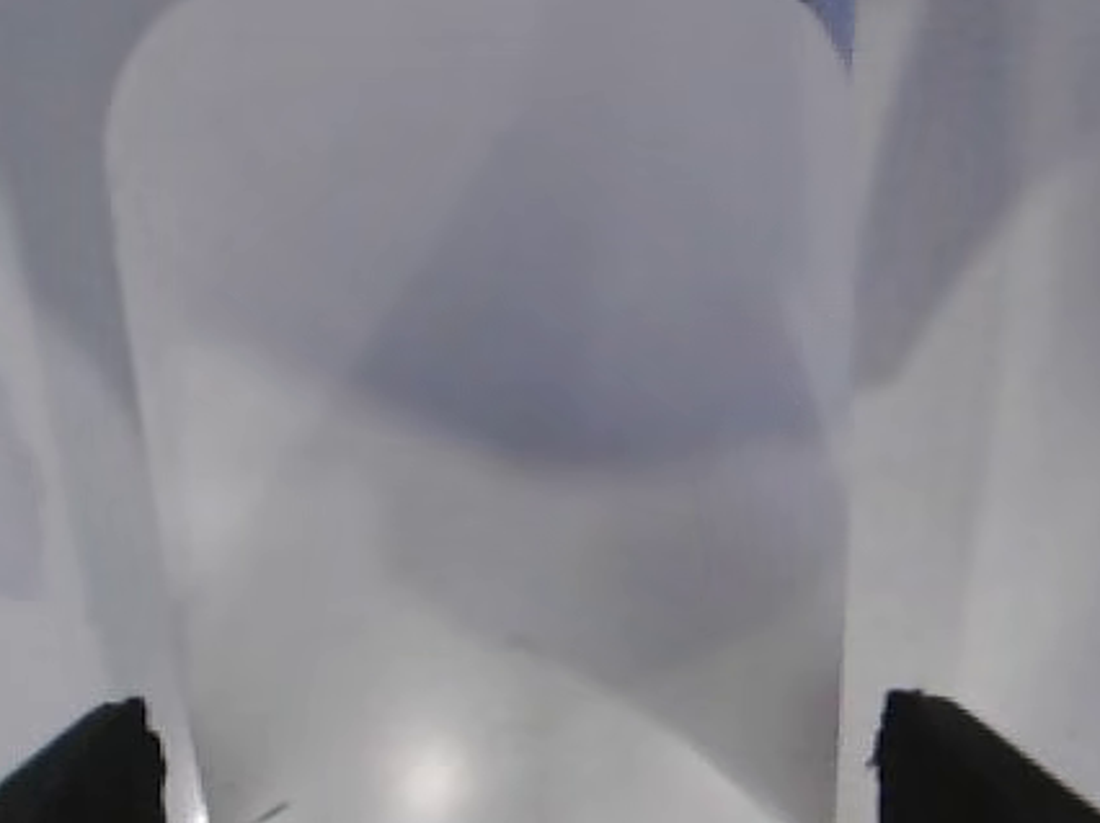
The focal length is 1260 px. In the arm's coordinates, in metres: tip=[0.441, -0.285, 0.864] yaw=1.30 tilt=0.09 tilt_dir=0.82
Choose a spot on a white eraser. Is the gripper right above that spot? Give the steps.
White eraser: pixel (486, 563)
Spot straight below the gripper: (512, 743)
Offset right in the image ≈ -0.002 m
Offset up in the image ≈ 0.019 m
Image right, in the arm's axes = (cos(yaw), sin(yaw)) = (cos(1.30), sin(1.30)) = (0.267, 0.964)
Image up, in the arm's axes = (-sin(yaw), cos(yaw)) = (-0.964, 0.267)
Move = offset right × image right + offset up × image up = -0.002 × (0.267, 0.964) + 0.019 × (-0.964, 0.267) = (-0.019, 0.003) m
Goal = tip + move = (0.441, -0.285) + (-0.019, 0.003) = (0.422, -0.282) m
Distance to move = √((-0.019)² + 0.003²) = 0.019 m
Lined up (within 0.02 m)? 0.019 < 0.02, so yes
